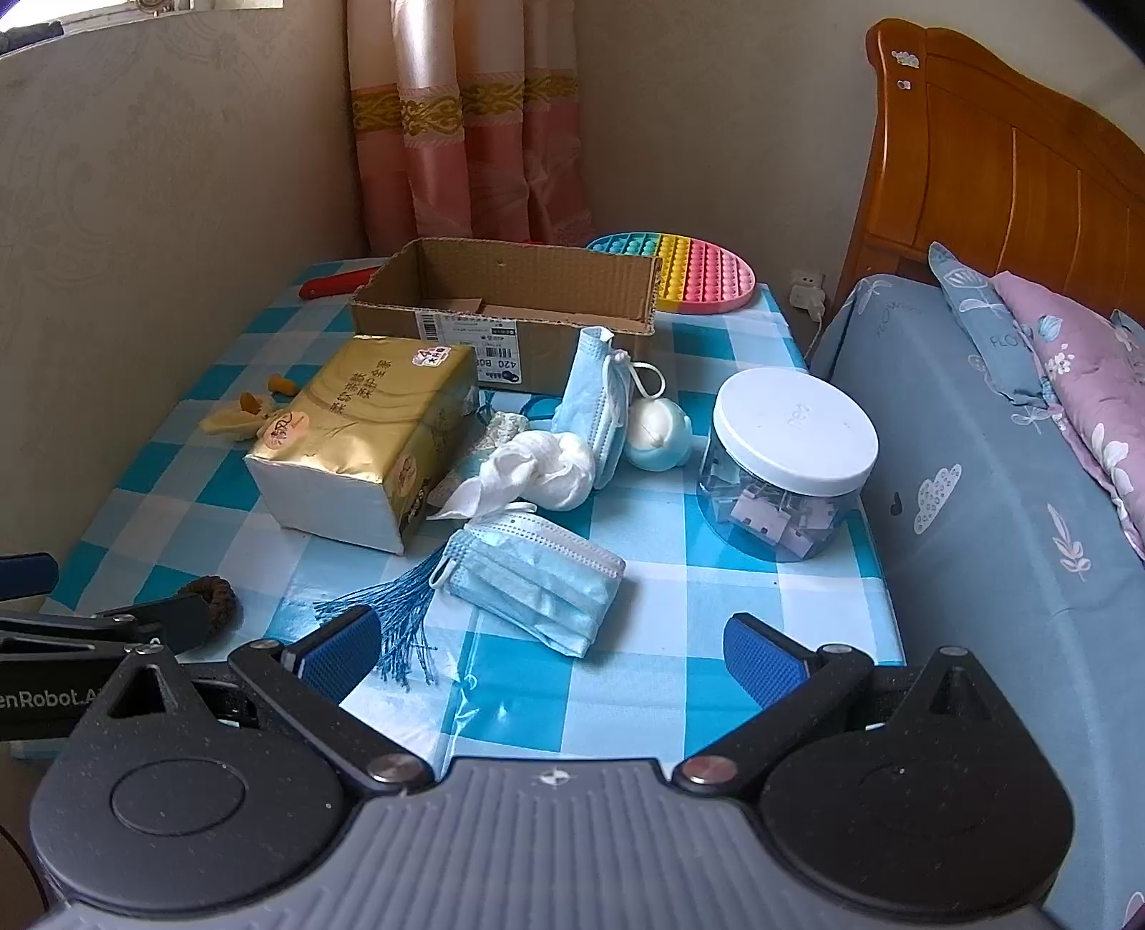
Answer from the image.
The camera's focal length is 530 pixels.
What's the range from the camera to the white-lidded jar located at (x=793, y=450)? In m, please.

0.253 m

Depth estimate for the mask located at (x=519, y=566), please. In m, please.

0.247 m

how wide would u say the mask located at (x=519, y=566) is
In m, please.

0.053 m

What would the mask located at (x=519, y=566) measure tip to tip? In m, please.

0.081 m

Camera distance of the cardboard box located at (x=519, y=302)? In m, please.

0.469 m

